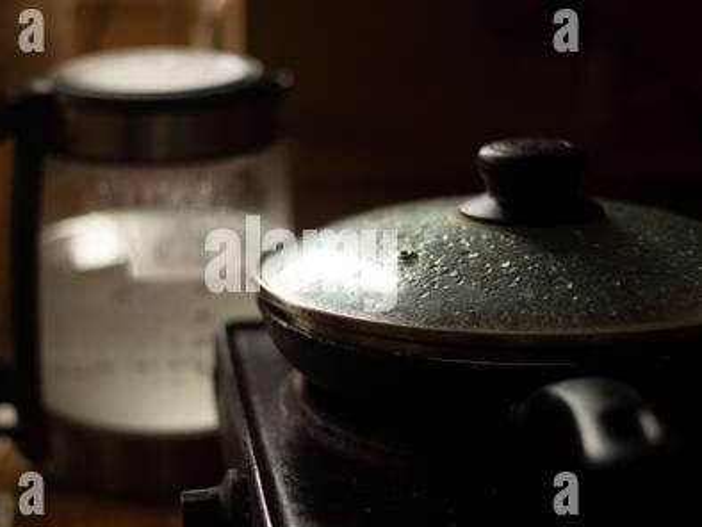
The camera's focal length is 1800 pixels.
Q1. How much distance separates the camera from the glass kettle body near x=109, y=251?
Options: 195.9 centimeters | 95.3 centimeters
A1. 95.3 centimeters

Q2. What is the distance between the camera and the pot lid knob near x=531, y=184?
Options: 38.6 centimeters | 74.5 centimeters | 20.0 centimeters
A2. 74.5 centimeters

